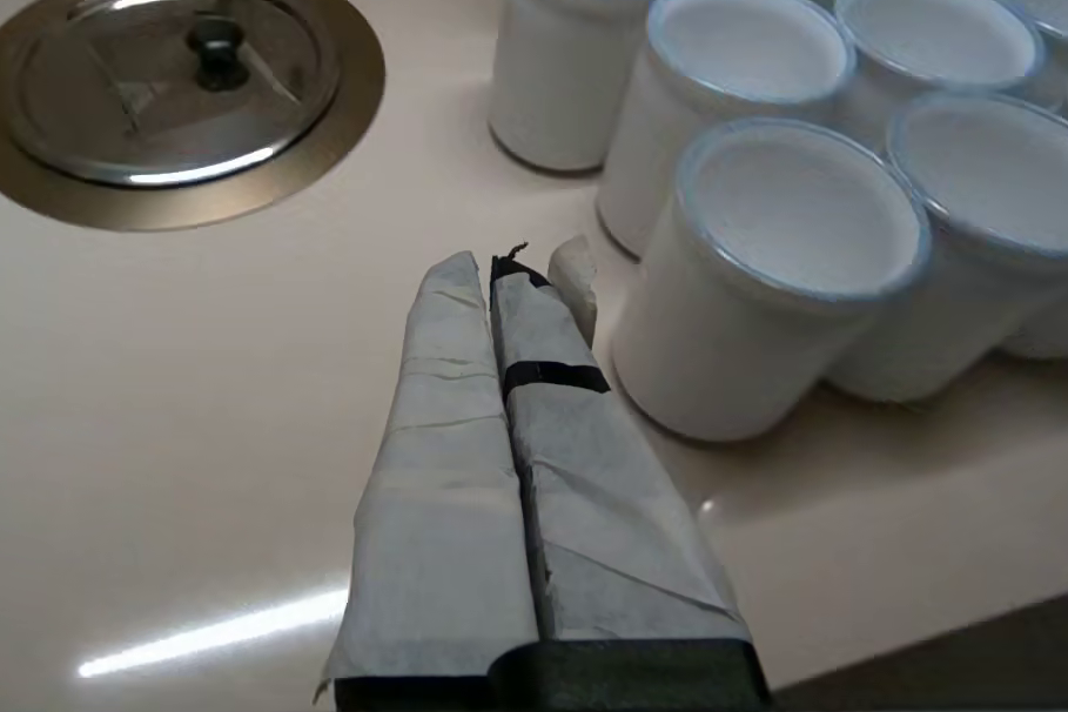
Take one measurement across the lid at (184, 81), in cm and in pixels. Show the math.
Real size ≈ 22.3 cm
Edges: (9, 81), (337, 81)
Size in the image = 337 - 9 = 328 px
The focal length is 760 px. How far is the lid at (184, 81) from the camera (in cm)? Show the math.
Distance = focal length · real size / size in the image = 760 · 22.3 / 328 = 51.7 cm
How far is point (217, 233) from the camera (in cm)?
45.4
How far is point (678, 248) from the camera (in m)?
0.313
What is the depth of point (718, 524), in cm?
37.2
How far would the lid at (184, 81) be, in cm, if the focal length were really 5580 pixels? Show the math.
Distance = focal length · real size / size in the image = 5580 · 22.3 / 328 = 379.4 cm
